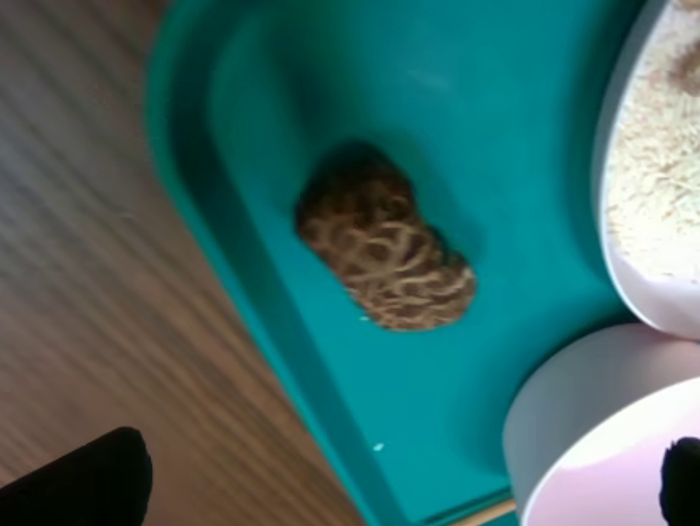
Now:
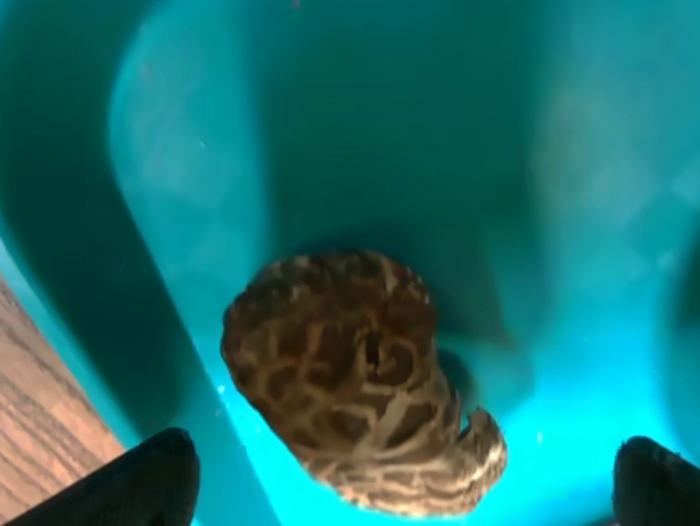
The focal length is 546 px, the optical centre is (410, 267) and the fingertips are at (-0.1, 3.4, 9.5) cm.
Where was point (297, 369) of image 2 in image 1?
[343, 221]
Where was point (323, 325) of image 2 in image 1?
[353, 193]
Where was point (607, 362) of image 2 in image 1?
[525, 216]
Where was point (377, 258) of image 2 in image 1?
[372, 156]
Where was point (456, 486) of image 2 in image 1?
[447, 291]
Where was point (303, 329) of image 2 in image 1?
[342, 197]
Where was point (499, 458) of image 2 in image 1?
[471, 276]
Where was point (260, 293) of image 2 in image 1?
[314, 187]
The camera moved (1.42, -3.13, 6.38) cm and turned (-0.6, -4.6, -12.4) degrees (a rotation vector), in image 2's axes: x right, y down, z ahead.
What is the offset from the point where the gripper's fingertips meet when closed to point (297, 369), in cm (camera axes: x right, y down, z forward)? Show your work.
Match in image 1: (343, 221)
Lens distortion: small
Without the rotation = (343, 221) rotated by (0.6, 4.6, 12.4) degrees = (399, 207)
Parallax in y = 207 - 369 = -162 px
Pixels from centre = 207 - 267 = -60 px
Depth = (focal length × move down - pixels from centre × move ahead) / parallax = (546 × (-3.13) - (-60) × 6.38) / (-162) = (-1708.98 - (-382.8)) / (-162) = -1326.18 / (-162) = 8.2 cm
Right of the camera = (x - centre x) × depth / focal length = (297 - 410) × 8.2 / 546 = -1.7 cm
Down from the camera = (y - centre y) × depth / focal length = (369 - 267) × 8.2 / 546 = 1.5 cm
From the fingertips = (right, down, depth) - fingertips = (-1.7, 1.5, 8.2) - (-0.1, 3.4, 9.5) = (-1.6, -1.9, -1.3) cm
Is that point where the fingertips would close? no
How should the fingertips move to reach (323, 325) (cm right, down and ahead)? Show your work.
Match in image 1: (353, 193)
Lens distortion: small
Without the rotation = (353, 193) rotated by (0.6, 4.6, 12.4) degrees = (414, 182)
Parallax in y = 182 - 325 = -143 px
Pixels from centre = 182 - 267 = -85 px
Depth = (focal length × move down - pixels from centre × move ahead) / parallax = (546 × (-3.13) - (-85) × 6.38) / (-143) = (-1708.98 - (-542.3)) / (-143) = -1166.68 / (-143) = 8.2 cm
Right of the camera = (x - centre x) × depth / focal length = (323 - 410) × 8.2 / 546 = -1.3 cm
Down from the camera = (y - centre y) × depth / focal length = (325 - 267) × 8.2 / 546 = 0.9 cm
From the fingertips = (right, down, depth) - fingertips = (-1.3, 0.9, 8.2) - (-0.1, 3.4, 9.5) = (-1.2, -2.5, -1.3) cm
Is that point where the fingertips would close? no
